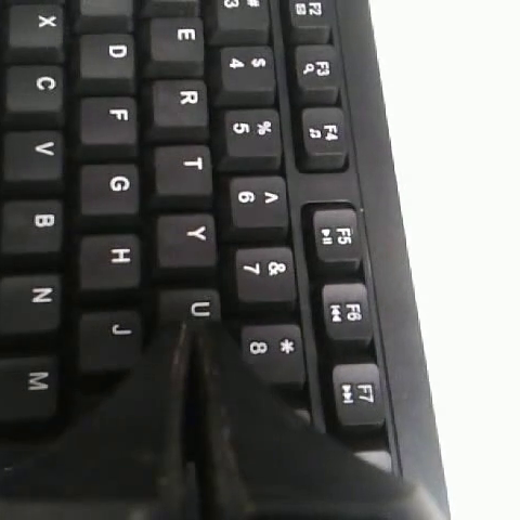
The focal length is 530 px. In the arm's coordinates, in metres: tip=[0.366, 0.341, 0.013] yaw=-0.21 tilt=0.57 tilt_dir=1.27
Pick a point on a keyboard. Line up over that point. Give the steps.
Keyboard: pixel (83, 173)
Where the gripper would land: (191, 387)
Error right in the picture: about -0.028 m
Error up in the picture: about 0.051 m
Picture right, in the arm's axes = (cos(yaw), sin(yaw)) = (cos(-0.21), sin(-0.21)) = (0.978, -0.208)
Picture up, in the arm's axes = (-sin(yaw), cos(yaw)) = (0.208, 0.978)
Move = error right * picture right + error up * picture up = -0.028 * (0.978, -0.208) + 0.051 * (0.208, 0.978) = (-0.017, 0.056) m
Target = tip + move = (0.366, 0.341) + (-0.017, 0.056) = (0.349, 0.397) m
Length of the move = sqrt((-0.017)^2 + 0.056^2) = 0.059 m
Lined up to begin with (within 0.02 m)? 0.059 >= 0.02, so no
